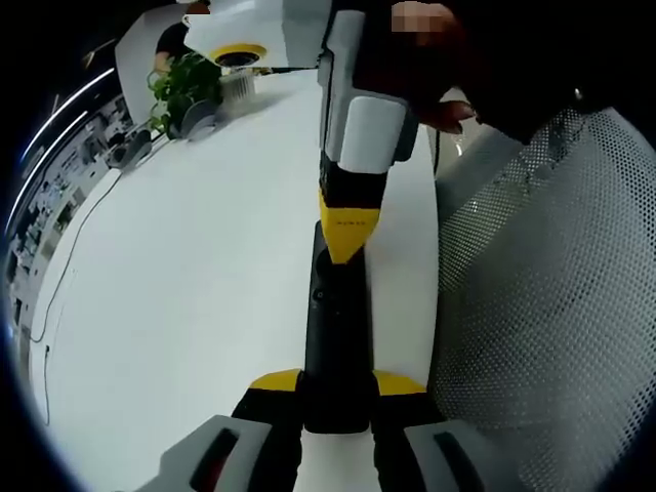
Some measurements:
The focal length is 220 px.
Which is the more faraway one, the spot at 215,344 or the spot at 338,223? Tell me briefly.
The spot at 215,344 is further away.
Which is the more faraway one, the spot at 250,380 or the spot at 274,191? Tell me briefly.
The spot at 274,191 is further away.
Which is the more faraway one, the spot at 169,230 or the spot at 313,313? Tell me briefly.
The spot at 169,230 is further away.
Tell me if the spot at 368,341 is nearer to the camera than 0.3 m. Yes or no?
Yes
Please determine how far apart the spot at 250,380 and the spot at 313,313 are. Measure in m. Tell me briefly.
My estimate is 0.064 m.
Find the distance between the spot at 274,191 and the spot at 169,230. Measure in m. Tell me briefly.
Around 0.138 m, point to point.
Using depth, how far is the spot at 368,341 from the spot at 215,344, in m? Tell me briefly.
roughly 0.109 m
